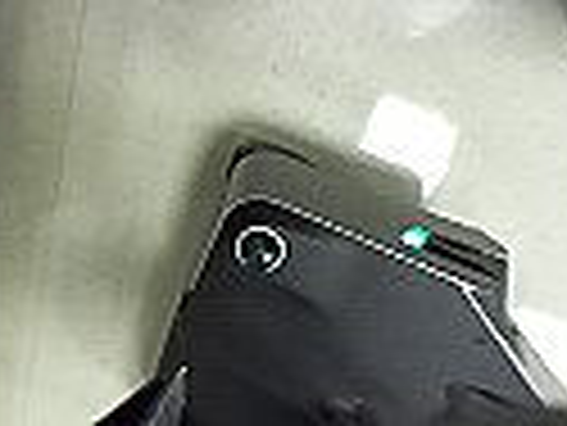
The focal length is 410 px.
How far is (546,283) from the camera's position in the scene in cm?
72.5

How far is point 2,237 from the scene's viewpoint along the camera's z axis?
0.809m

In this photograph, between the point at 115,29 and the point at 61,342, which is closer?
the point at 115,29

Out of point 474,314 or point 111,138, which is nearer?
point 474,314

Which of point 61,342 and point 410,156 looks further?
point 61,342

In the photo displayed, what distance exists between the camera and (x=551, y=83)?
63.1cm

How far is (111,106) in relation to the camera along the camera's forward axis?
68.3 cm

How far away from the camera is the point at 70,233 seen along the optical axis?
778mm

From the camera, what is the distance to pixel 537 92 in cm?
63.5

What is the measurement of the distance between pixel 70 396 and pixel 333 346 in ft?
2.583

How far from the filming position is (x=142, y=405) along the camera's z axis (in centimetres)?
10.5

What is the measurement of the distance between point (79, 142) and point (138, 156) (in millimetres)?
115

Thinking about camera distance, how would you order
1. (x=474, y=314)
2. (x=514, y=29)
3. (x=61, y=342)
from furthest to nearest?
1. (x=61, y=342)
2. (x=514, y=29)
3. (x=474, y=314)

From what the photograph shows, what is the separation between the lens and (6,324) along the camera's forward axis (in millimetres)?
884

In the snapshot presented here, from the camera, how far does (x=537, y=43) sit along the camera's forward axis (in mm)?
615

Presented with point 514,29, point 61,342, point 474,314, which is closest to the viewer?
point 474,314

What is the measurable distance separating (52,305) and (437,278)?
792 mm

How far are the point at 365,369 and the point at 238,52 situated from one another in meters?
0.487

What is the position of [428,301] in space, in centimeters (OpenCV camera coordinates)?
(14.2, 8.8, 41.8)

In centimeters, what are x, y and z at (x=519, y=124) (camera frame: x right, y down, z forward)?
(35.3, -13.4, 64.9)

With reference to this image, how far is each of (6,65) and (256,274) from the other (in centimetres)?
60.9

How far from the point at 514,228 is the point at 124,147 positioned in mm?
669

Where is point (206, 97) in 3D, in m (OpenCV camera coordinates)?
(-0.126, -0.189, 0.661)
